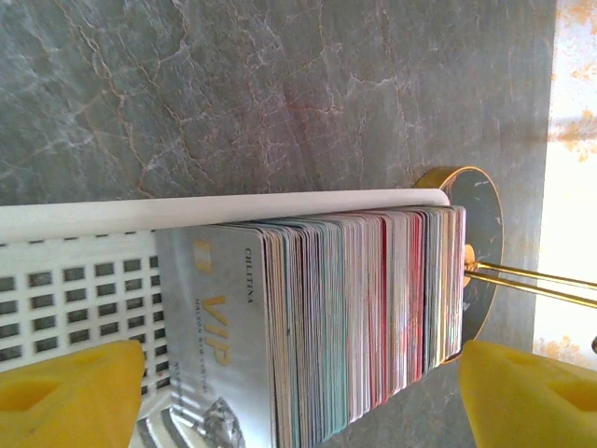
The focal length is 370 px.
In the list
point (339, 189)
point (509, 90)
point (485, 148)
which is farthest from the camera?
point (509, 90)

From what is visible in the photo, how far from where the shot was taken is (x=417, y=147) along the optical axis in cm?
25.8

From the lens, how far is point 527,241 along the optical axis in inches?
17.29

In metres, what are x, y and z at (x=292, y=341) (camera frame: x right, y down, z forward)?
(-0.003, 0.040, 0.121)

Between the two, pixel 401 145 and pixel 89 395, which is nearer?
pixel 89 395

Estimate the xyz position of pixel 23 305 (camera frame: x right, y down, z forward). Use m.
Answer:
(-0.089, 0.027, 0.115)

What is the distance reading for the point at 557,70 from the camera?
0.434 m

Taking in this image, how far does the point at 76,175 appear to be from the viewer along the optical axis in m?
0.124

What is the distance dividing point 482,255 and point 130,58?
0.288m

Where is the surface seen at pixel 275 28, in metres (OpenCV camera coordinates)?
(-0.012, -0.090, 0.170)

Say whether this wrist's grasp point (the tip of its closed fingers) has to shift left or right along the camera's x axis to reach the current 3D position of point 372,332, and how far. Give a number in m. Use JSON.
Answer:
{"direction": "right", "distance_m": 0.029}

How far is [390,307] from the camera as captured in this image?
15.8 centimetres

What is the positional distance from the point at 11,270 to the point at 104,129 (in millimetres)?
54

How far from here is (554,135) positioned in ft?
1.465

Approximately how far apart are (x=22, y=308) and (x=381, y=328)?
13.0 centimetres

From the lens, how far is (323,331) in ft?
0.431

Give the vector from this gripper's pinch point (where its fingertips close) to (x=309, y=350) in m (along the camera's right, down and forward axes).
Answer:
(0.002, 0.010, 0.034)

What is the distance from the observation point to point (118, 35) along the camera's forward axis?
0.127 m

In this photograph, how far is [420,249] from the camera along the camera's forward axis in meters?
0.168

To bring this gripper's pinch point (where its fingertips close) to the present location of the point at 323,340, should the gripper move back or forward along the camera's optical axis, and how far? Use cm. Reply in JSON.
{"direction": "forward", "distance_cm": 3.8}

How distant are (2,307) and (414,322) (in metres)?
0.159

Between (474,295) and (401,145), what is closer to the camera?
(401,145)

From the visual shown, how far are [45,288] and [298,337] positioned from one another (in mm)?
85

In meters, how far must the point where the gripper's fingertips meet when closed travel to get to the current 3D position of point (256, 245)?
0.035

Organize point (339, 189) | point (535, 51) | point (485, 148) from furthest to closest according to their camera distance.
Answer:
point (535, 51)
point (485, 148)
point (339, 189)

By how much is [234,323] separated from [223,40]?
116mm

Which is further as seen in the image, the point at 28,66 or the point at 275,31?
the point at 275,31
